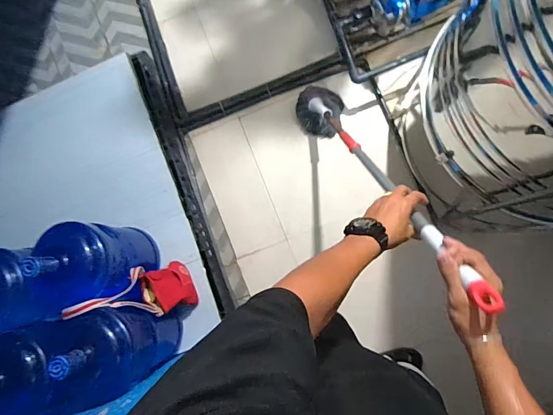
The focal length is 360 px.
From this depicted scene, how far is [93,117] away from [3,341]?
0.930m

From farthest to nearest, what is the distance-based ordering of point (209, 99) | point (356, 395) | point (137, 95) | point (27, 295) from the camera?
1. point (209, 99)
2. point (137, 95)
3. point (27, 295)
4. point (356, 395)

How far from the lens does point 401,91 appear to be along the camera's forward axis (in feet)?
4.977

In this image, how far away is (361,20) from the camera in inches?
54.65

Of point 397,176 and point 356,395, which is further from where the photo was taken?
point 397,176

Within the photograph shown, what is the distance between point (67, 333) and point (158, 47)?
1221 millimetres

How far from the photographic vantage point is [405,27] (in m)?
1.358

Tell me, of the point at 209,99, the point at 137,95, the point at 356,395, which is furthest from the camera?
the point at 209,99

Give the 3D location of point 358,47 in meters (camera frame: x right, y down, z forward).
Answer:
(0.344, -0.669, 1.501)

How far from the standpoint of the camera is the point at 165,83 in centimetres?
156.1

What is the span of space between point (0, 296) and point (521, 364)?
1.911m

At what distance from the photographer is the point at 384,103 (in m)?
1.550

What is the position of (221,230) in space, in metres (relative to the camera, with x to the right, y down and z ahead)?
(-0.237, 0.097, 1.526)

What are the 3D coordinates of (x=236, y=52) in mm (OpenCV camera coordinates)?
(-187, -723, 1671)

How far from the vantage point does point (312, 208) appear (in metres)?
1.521

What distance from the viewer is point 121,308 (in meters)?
1.047

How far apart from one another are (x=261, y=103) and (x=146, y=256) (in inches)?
31.87

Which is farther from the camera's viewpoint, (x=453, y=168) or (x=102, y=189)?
(x=102, y=189)

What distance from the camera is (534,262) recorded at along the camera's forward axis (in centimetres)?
148.1

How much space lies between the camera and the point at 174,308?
3.915ft

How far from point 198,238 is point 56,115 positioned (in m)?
0.837

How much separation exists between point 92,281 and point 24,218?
74.4 cm

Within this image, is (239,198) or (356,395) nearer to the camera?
(356,395)
